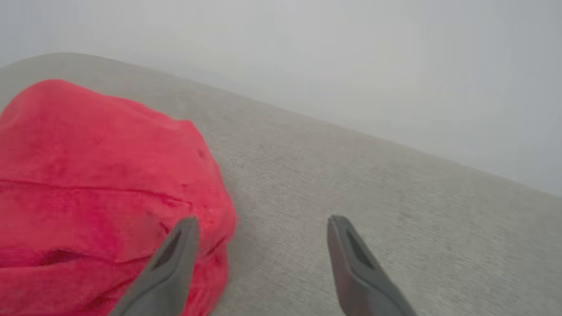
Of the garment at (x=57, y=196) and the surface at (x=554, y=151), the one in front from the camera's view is the garment at (x=57, y=196).
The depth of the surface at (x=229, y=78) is 58 centimetres.
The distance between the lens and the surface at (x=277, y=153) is 32 centimetres.
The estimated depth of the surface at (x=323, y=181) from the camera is 29 centimetres.
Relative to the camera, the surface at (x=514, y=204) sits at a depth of 30 centimetres.
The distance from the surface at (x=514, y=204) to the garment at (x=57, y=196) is 36 centimetres.
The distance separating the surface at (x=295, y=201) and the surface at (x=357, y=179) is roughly 7 centimetres.
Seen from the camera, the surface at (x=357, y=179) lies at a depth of 30 centimetres.
